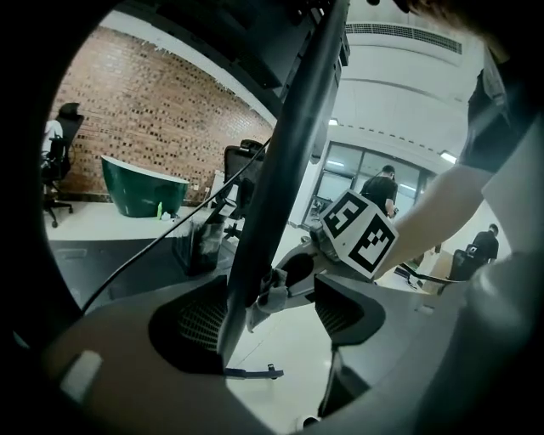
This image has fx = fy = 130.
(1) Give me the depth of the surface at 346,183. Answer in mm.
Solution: 3107 mm
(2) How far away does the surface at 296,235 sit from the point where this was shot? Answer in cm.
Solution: 296.8 cm
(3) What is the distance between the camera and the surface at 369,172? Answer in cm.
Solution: 277.8 cm
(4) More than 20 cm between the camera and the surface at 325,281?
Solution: no
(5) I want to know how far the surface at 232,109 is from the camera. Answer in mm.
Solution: 2171 mm
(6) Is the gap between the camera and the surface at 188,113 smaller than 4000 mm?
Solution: yes
